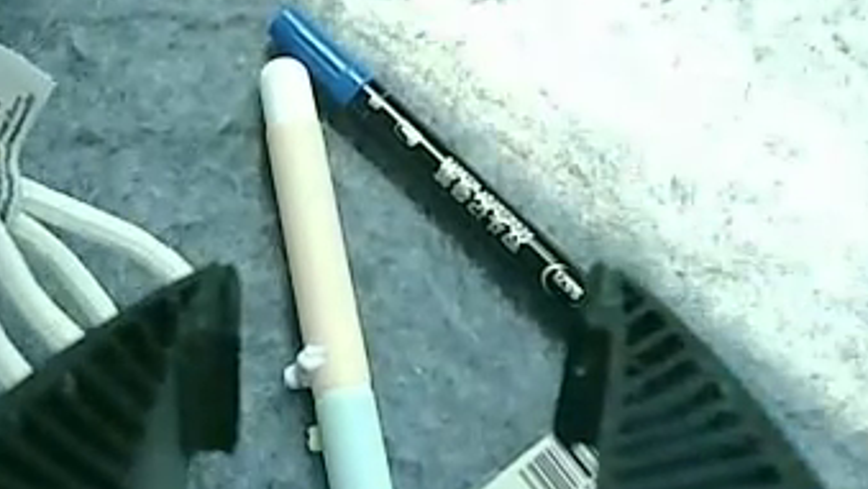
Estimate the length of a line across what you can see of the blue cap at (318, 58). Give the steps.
Real size ≈ 2.4 cm
Edges: (274, 21), (356, 90)
Size in pixels = √((356 - 274)² + (90 - 21)²) = 107 px
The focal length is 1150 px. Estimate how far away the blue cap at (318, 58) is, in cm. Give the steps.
Depth = focal length × real size / size in pixels = 1150 × 2.4 / 107 = 25.8 cm
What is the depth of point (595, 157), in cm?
25.3
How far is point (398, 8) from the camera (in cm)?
26.3
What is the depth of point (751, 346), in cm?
24.0
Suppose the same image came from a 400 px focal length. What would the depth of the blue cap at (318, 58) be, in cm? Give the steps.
Depth = focal length × real size / size in pixels = 400 × 2.4 / 107 = 9.0 cm
